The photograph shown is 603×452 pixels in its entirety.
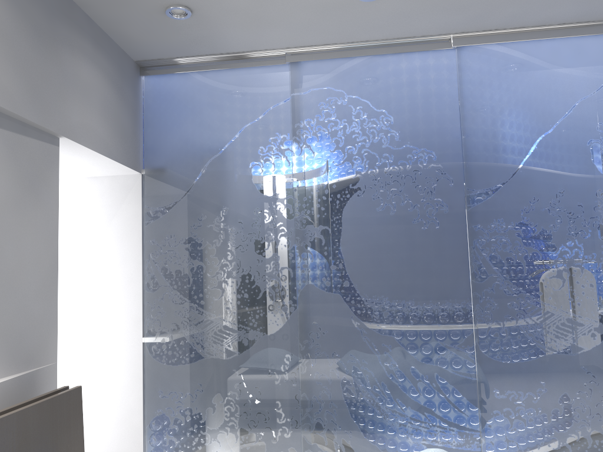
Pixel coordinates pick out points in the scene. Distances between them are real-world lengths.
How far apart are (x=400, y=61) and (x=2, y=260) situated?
99.3 inches

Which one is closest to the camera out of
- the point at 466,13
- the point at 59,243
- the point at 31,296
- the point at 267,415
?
the point at 31,296

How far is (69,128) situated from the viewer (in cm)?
264

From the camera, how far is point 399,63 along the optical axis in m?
3.35

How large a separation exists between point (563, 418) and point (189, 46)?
10.5ft

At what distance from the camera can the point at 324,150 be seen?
11.0 ft

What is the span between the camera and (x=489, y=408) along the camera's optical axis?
3.08 m

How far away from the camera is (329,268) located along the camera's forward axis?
10.8 ft

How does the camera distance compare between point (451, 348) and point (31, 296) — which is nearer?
point (31, 296)

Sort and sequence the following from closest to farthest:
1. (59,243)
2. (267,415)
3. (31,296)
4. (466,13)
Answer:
(31,296), (466,13), (267,415), (59,243)

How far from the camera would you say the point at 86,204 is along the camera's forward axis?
3585mm

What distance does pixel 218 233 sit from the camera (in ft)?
11.3

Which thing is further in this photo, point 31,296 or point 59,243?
point 59,243

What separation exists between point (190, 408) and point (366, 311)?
4.23ft

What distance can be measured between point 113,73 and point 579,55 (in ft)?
9.34

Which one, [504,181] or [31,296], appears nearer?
[31,296]

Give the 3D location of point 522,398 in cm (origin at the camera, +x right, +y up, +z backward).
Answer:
(130, -101, -306)

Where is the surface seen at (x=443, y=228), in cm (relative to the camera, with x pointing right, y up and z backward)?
(88, -2, -323)

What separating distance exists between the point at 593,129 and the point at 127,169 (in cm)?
291

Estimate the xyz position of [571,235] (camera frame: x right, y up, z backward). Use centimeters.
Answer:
(161, -6, -311)

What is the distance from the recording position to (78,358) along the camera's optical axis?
3.50 metres

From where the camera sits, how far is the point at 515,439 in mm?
3047

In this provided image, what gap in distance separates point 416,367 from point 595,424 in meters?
1.04
